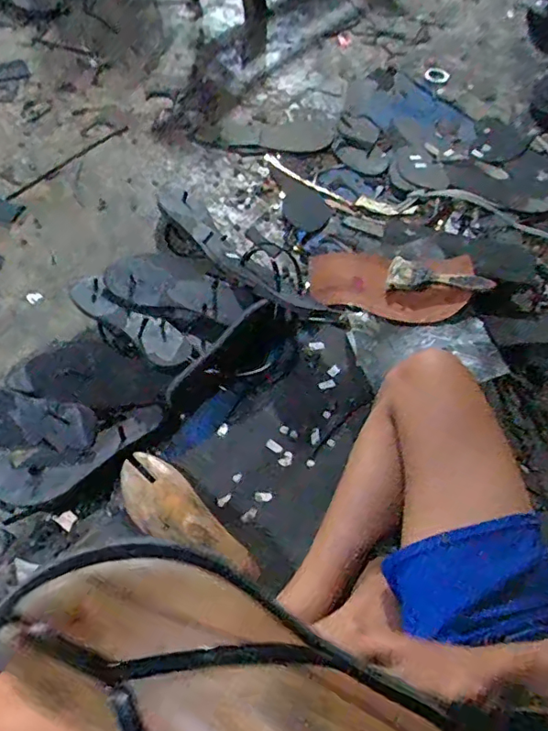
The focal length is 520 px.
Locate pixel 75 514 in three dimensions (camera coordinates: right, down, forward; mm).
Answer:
(-275, 207, 727)

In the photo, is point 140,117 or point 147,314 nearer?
point 147,314

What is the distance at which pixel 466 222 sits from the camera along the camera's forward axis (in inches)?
38.01

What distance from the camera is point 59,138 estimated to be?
1.125 meters

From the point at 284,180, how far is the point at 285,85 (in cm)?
33.9

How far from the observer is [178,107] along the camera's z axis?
125.2cm

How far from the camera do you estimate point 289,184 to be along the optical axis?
3.429 feet

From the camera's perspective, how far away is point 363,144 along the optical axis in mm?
1089

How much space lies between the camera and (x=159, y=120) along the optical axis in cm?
118.5

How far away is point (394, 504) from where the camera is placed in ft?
1.957

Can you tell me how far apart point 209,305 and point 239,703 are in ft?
2.145

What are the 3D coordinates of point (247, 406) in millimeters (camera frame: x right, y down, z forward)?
(-39, 61, 778)

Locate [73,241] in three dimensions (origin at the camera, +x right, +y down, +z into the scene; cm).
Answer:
(-37.6, -23.3, 98.4)

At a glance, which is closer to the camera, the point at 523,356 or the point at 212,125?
the point at 523,356

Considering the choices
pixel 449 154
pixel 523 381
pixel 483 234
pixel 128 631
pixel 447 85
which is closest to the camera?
pixel 128 631

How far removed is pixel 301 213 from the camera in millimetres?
997

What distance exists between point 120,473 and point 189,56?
1096mm

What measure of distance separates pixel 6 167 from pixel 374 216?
75.8 cm

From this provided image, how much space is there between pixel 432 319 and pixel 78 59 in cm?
116.3

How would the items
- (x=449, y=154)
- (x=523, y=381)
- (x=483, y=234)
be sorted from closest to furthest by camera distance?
(x=523, y=381) < (x=483, y=234) < (x=449, y=154)

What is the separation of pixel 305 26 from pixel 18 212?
831mm

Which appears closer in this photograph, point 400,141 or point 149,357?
point 149,357

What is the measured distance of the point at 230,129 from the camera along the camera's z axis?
3.967 ft
